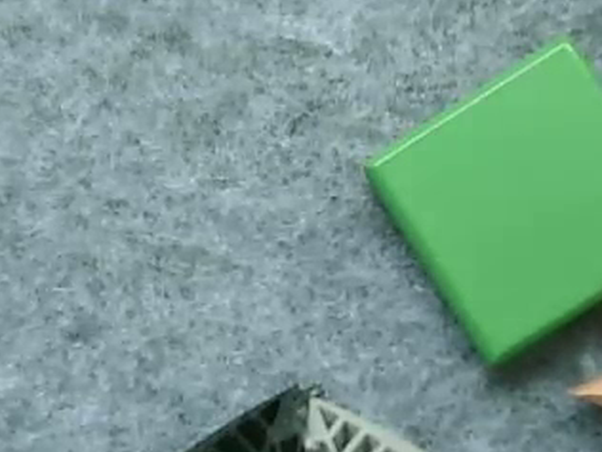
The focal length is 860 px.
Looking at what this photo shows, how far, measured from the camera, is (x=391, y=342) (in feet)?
0.429

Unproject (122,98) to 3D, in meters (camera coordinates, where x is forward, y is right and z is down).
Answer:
(0.142, -0.028, -0.020)

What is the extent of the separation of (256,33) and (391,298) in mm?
47

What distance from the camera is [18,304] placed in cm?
14.1

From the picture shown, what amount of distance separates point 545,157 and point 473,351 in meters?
0.031

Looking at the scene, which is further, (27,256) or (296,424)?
(27,256)

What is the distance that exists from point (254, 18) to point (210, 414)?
0.207 feet

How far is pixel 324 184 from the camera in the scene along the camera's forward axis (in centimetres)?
13.5

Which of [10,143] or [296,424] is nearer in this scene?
[296,424]

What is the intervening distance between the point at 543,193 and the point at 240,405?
2.21 inches

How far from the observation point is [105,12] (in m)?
0.144

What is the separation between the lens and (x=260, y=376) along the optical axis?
0.134 m

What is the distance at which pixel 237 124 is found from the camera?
13.8 cm

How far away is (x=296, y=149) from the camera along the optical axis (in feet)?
0.448

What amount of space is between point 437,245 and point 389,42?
0.035m

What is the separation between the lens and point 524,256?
0.394 ft

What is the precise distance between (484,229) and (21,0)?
0.275 feet

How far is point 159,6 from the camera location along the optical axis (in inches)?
5.61

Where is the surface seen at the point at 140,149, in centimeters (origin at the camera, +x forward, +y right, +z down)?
(14.0, -2.6, -1.2)

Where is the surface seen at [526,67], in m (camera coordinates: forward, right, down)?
(0.124, 0.033, -0.023)
